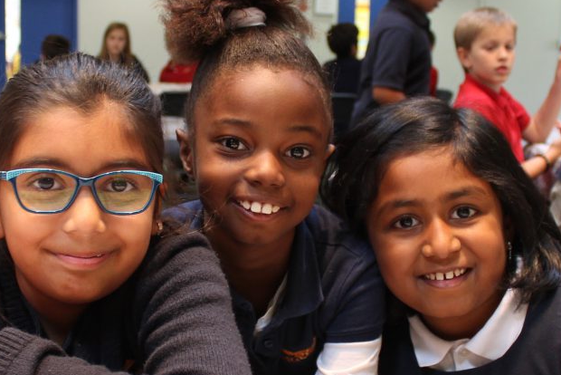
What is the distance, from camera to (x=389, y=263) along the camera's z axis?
1215mm

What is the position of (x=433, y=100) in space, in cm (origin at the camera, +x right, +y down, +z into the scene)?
(25, -14, 134)

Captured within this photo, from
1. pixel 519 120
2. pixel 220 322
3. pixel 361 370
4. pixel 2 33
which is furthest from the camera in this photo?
pixel 2 33

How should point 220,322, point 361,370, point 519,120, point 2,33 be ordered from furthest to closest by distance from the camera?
point 2,33 > point 519,120 > point 361,370 > point 220,322

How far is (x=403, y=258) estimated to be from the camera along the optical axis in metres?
1.20

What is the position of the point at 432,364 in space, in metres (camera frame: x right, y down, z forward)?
(0.23, 0.27, 1.23)

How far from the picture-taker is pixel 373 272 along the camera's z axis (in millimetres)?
1243

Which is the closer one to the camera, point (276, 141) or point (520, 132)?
point (276, 141)

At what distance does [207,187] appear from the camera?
1.25 m

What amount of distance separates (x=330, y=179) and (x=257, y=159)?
21cm

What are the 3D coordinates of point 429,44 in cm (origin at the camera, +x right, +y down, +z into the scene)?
(60, -58, 330)

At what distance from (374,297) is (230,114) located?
0.36 m

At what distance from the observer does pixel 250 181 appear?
1204mm

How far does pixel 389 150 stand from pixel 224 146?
0.85ft

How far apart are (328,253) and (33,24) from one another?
9.20m

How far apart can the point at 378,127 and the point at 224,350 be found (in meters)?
0.58

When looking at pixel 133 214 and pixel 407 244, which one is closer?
pixel 133 214

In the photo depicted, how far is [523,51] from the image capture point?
10144 millimetres

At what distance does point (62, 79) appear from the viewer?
3.36 feet

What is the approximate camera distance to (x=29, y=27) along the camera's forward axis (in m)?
9.70

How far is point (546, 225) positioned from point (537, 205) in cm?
5

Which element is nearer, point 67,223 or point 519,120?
point 67,223

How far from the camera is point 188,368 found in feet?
2.71
